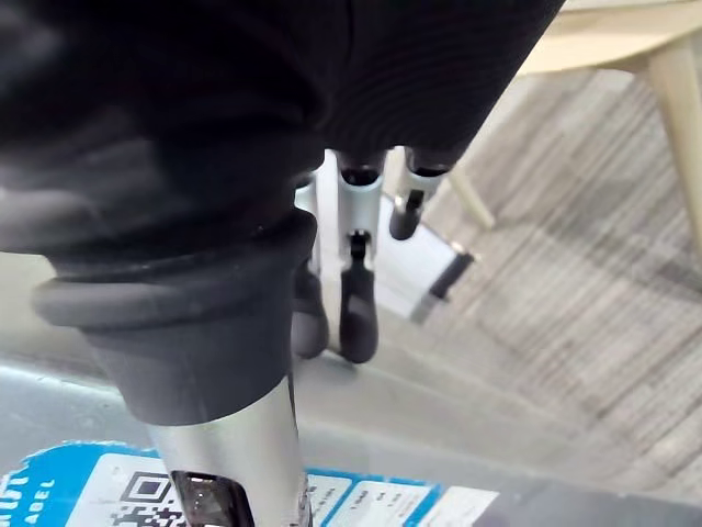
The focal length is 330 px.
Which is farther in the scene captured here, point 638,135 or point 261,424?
point 638,135

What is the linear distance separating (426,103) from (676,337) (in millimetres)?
642

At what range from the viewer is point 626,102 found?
646 mm

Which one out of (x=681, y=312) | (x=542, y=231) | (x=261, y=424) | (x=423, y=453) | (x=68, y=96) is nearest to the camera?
(x=68, y=96)

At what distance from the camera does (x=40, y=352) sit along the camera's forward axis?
0.066 meters

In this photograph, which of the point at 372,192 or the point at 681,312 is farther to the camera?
the point at 681,312

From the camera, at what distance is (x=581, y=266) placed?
621 millimetres

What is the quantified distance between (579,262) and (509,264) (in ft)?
0.455

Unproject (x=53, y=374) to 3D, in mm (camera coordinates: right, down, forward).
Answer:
(-55, 19, 63)

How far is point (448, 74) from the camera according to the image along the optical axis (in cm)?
6.4

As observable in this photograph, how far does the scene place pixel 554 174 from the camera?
72.6 centimetres

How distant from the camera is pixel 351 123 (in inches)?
2.93

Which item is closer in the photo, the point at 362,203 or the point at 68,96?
the point at 68,96

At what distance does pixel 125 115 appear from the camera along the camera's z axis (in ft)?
0.130

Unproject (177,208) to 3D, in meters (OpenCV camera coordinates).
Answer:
(-0.022, -0.009, 0.045)

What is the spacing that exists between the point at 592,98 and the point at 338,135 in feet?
2.951

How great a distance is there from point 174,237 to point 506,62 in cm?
7.2

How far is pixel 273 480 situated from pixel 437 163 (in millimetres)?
96

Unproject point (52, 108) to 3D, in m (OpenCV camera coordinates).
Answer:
(-0.033, -0.019, 0.037)

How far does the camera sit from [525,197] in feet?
2.515

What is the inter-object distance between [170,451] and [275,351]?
0.024 m

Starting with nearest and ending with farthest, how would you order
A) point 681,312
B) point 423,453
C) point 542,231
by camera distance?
point 423,453 < point 681,312 < point 542,231

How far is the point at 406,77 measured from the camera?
0.063 metres
